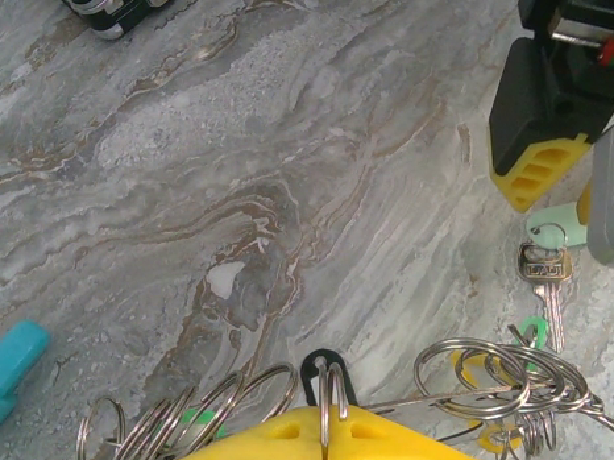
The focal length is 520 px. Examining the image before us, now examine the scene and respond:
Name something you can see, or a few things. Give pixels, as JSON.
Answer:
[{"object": "keyring", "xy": [503, 381]}]

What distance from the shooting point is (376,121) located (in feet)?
0.971

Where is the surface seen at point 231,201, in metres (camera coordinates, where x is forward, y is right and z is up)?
(0.294, -0.043, 0.016)

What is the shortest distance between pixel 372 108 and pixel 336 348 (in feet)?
0.457

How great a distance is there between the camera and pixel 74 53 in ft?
1.215

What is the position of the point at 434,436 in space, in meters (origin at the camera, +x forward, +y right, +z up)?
(0.224, 0.056, -0.091)

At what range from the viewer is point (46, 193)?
1.062 ft

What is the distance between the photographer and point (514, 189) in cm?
21.6

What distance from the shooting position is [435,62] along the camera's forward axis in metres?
0.305

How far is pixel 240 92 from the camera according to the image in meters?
0.325

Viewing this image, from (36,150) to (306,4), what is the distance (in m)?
0.202

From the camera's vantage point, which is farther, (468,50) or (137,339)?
(468,50)

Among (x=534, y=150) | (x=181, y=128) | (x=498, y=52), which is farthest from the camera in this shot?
(x=181, y=128)

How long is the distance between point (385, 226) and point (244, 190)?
83mm

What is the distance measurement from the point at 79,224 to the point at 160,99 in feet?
0.310

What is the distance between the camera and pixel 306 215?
11.06 inches

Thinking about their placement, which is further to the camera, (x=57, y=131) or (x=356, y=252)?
(x=57, y=131)

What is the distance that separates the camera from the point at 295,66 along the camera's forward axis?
325 millimetres
